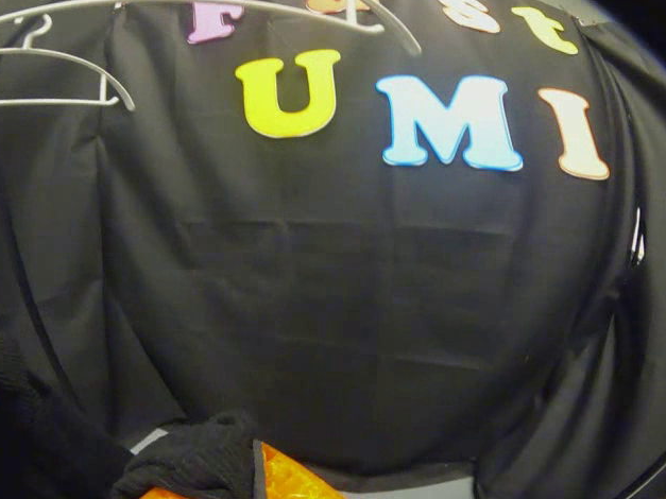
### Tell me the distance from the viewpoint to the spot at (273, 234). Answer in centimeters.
It's 84.5 cm away.

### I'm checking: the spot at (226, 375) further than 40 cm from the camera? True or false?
True

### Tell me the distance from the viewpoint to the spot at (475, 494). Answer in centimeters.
The camera is 80.3 cm from the spot at (475, 494).

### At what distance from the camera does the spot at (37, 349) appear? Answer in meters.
It's roughly 0.624 m from the lens.

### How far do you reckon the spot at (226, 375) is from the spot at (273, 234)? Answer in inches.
Just about 18.9 in.

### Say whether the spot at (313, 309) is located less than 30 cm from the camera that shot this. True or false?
False

